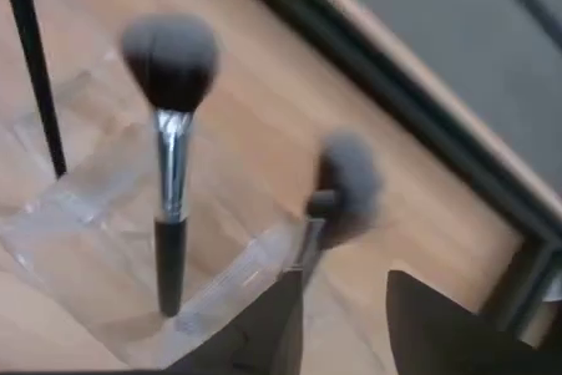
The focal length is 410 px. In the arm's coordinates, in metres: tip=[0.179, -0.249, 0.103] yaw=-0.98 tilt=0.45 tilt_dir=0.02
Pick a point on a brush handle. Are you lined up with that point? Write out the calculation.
Brush handle: pixel (170, 231)
Spot straight below the gripper: (273, 255)
Gap right in the image ≈ -0.050 m
Gap up in the image ≈ 0.014 m
Image right, in the arm's axes = (cos(yaw), sin(yaw)) = (cos(-0.98), sin(-0.98)) = (0.557, -0.830)
Image up, in the arm's axes = (-sin(yaw), cos(yaw)) = (0.830, 0.557)
Move = gap right × image right + gap up × image up = -0.050 × (0.557, -0.830) + 0.014 × (0.830, 0.557) = (-0.016, 0.049) m
Target = tip + move = (0.179, -0.249) + (-0.016, 0.049) = (0.163, -0.200) m
Distance to move = √((-0.016)² + 0.049²) = 0.052 m
Lined up (within 0.02 m)? 0.052 ≥ 0.02, so no
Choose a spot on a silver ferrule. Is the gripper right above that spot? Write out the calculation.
Silver ferrule: pixel (172, 121)
Spot straight below the gripper: (273, 255)
Gap right in the image ≈ -0.047 m
Gap up in the image ≈ 0.048 m
Image right, in the arm's axes = (cos(yaw), sin(yaw)) = (cos(-0.98), sin(-0.98)) = (0.557, -0.830)
Image up, in the arm's axes = (-sin(yaw), cos(yaw)) = (0.830, 0.557)
Move = gap right × image right + gap up × image up = -0.047 × (0.557, -0.830) + 0.048 × (0.830, 0.557) = (0.014, 0.066) m
Target = tip + move = (0.179, -0.249) + (0.014, 0.066) = (0.193, -0.183) m
Distance to move = √(0.014² + 0.066²) = 0.067 m
Lined up (within 0.02 m)? 0.067 ≥ 0.02, so no
